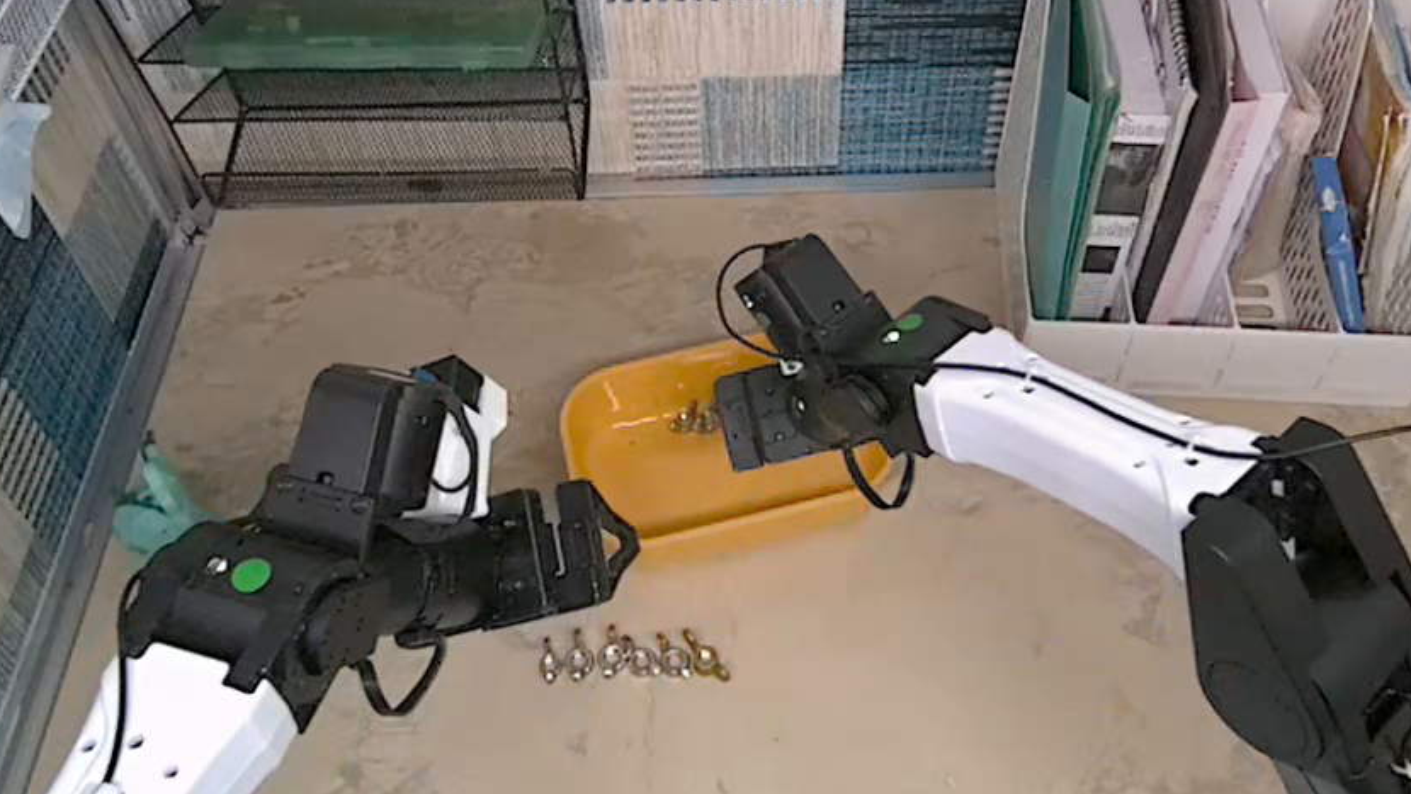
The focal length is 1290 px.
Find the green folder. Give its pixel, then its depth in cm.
(1076, 126), 85.6 cm
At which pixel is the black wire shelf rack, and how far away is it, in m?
(274, 53), 0.951 m
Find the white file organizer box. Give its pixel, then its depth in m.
(1248, 152), 0.958 m
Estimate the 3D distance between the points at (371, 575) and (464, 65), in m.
0.49
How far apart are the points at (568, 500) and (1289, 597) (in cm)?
35.4
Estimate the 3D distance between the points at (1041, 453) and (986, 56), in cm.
62.2
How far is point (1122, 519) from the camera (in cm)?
59.9
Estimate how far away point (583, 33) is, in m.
1.13
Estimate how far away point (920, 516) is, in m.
1.00
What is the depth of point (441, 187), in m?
1.26
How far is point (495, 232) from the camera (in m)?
1.20
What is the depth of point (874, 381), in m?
0.71
